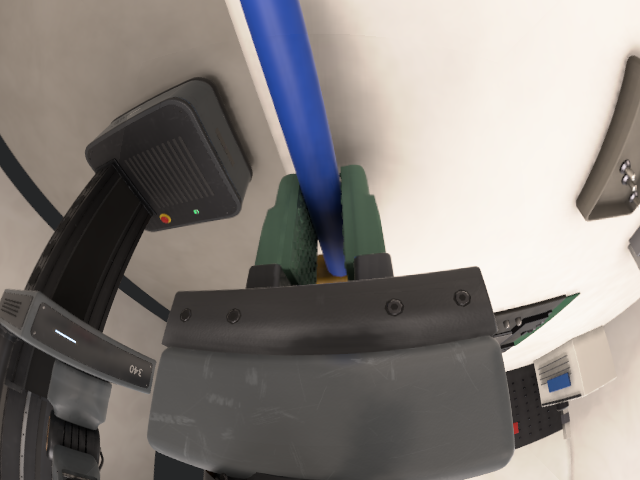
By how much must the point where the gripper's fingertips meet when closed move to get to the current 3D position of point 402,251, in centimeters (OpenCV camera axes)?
(6.7, 3.0, 8.8)

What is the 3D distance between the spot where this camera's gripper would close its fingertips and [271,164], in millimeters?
925

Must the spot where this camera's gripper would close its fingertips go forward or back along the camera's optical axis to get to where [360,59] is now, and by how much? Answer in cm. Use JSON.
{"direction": "back", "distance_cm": 2.7}

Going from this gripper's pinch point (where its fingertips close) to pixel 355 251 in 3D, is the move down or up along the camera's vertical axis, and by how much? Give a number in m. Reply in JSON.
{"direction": "down", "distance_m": 0.024}

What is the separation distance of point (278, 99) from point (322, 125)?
0.058ft

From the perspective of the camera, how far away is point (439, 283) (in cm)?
6.2

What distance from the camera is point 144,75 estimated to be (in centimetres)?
65.1

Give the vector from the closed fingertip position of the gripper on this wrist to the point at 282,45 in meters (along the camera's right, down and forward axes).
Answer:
(-0.015, -0.035, -0.070)

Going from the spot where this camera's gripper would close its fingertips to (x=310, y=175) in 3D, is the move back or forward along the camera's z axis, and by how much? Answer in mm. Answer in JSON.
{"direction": "back", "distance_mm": 33}

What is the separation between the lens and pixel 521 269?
0.245m

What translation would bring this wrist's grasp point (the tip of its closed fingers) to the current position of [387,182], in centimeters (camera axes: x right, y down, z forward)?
(3.9, -1.6, 3.1)

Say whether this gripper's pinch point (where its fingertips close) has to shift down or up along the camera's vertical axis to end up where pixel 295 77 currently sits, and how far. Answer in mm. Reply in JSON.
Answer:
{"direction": "up", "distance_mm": 28}

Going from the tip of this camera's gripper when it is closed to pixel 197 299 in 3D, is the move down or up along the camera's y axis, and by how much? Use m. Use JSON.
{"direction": "down", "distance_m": 0.039}

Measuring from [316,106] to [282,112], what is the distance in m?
0.011

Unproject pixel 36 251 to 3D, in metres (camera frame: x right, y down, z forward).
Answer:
(-2.121, 0.086, 1.134)

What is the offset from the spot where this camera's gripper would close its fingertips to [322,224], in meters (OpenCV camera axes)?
(-0.003, 0.014, -0.012)

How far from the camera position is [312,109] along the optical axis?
0.077 m

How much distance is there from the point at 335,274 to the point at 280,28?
124 millimetres

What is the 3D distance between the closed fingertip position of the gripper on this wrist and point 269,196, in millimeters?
1033

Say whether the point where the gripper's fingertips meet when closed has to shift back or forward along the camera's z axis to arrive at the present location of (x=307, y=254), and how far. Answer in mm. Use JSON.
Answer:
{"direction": "back", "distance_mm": 20}
